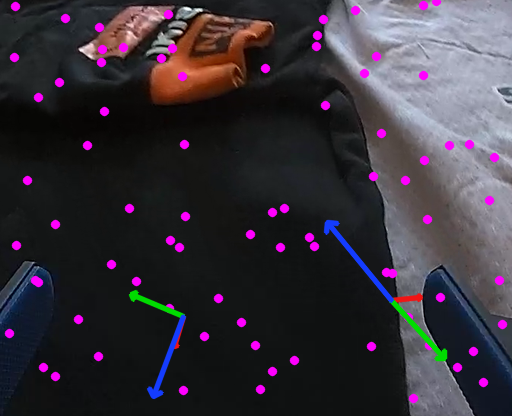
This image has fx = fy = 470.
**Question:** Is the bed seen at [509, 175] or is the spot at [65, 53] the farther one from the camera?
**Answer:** spot at [65, 53]

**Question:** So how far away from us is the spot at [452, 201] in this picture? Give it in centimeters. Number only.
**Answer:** 17.7

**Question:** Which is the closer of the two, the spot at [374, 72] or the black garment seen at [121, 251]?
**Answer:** black garment seen at [121, 251]

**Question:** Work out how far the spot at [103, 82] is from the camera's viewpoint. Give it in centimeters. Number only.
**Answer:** 25.2

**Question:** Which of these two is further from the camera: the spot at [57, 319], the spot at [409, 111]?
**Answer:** spot at [409, 111]

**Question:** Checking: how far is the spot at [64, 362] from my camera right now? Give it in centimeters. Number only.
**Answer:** 17.1

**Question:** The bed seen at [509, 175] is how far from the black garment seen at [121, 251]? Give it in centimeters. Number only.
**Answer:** 17.6

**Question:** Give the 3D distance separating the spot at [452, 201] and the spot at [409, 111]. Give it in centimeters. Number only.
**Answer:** 5.8

